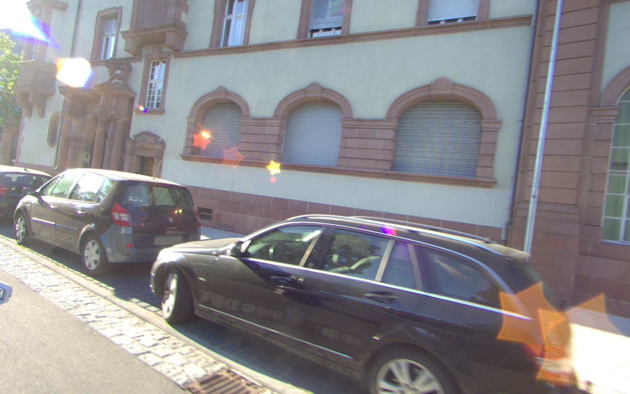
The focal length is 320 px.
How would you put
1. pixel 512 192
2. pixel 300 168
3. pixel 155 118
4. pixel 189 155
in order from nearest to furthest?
pixel 512 192 < pixel 300 168 < pixel 189 155 < pixel 155 118

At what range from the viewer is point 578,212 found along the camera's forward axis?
7005mm

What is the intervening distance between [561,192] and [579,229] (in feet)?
2.74

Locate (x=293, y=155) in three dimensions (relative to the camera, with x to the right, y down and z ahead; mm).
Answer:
(-792, -1697, 11400)

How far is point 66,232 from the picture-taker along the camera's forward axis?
5.42m

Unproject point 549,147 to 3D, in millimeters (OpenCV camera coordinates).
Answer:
(5390, -1300, 7493)

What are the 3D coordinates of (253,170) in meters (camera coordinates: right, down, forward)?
(-2.27, -1.21, 11.65)

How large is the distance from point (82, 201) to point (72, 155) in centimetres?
1368

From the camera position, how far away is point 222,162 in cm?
1223

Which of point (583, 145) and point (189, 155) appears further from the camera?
point (189, 155)

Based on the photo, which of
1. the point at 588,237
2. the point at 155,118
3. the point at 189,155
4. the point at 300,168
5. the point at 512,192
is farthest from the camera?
the point at 155,118

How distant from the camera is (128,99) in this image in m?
14.6

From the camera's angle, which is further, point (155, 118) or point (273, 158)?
point (155, 118)

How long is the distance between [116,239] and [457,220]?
25.7 ft

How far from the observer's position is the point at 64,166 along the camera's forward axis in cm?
1562

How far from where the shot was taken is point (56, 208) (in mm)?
5547

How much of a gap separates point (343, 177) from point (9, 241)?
8.06 metres

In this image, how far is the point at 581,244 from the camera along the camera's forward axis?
712cm

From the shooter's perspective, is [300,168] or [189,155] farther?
[189,155]

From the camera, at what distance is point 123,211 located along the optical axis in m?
5.05

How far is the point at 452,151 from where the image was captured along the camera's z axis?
9207mm

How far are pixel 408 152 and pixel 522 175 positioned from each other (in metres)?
3.04

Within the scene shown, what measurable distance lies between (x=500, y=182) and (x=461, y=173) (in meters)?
1.03
